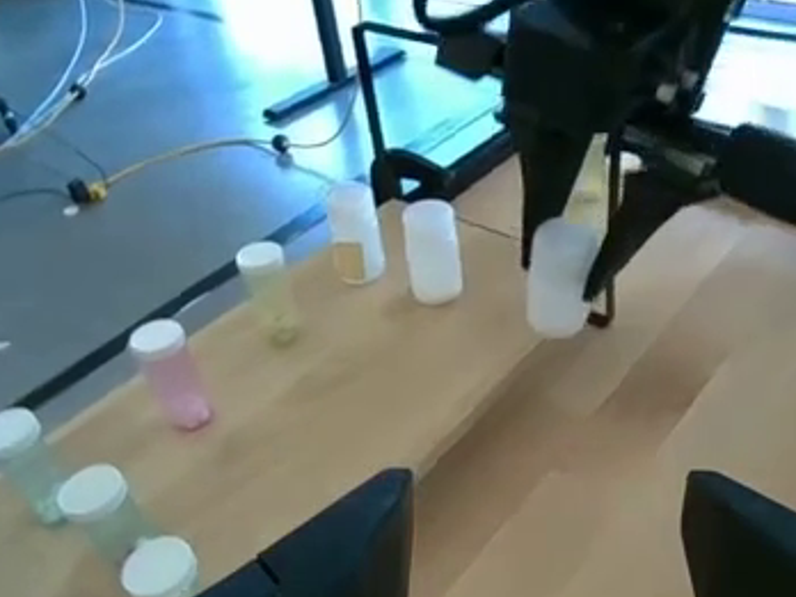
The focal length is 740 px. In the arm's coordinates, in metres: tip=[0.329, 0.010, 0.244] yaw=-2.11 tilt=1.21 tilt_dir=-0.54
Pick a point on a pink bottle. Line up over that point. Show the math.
Pink bottle: at (161, 341)
Where the gripper would land: below the image
Offset right in the image ≈ -0.177 m
Offset up in the image ≈ 0.234 m
Image right, in the arm's axes = (cos(yaw), sin(yaw)) = (cos(-2.11), sin(-2.11)) = (-0.513, -0.858)
Image up, in the arm's axes = (-sin(yaw), cos(yaw)) = (0.858, -0.513)
Move = offset right · image right + offset up · image up = -0.177 · (-0.513, -0.858) + 0.234 · (0.858, -0.513) = (0.292, 0.032) m
Goal = tip + move = (0.329, 0.010) + (0.292, 0.032) = (0.621, 0.042) m
Distance to move = √(0.292² + 0.032²) = 0.294 m
Already lined up (within 0.02 m)? 0.294 ≥ 0.02, so no
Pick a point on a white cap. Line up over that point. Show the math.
White cap: at (8, 433)
Where the gripper would land: below the image
Offset right in the image ≈ -0.230 m
Offset up in the image ≈ 0.172 m
Image right, in the arm's axes = (cos(yaw), sin(yaw)) = (cos(-2.11), sin(-2.11)) = (-0.513, -0.858)
Image up, in the arm's axes = (-sin(yaw), cos(yaw)) = (0.858, -0.513)
Move = offset right · image right + offset up · image up = -0.230 · (-0.513, -0.858) + 0.172 · (0.858, -0.513) = (0.266, 0.109) m
Goal = tip + move = (0.329, 0.010) + (0.266, 0.109) = (0.595, 0.119) m
Distance to move = √(0.266² + 0.109²) = 0.287 m
Already lined up (within 0.02 m)? 0.287 ≥ 0.02, so no
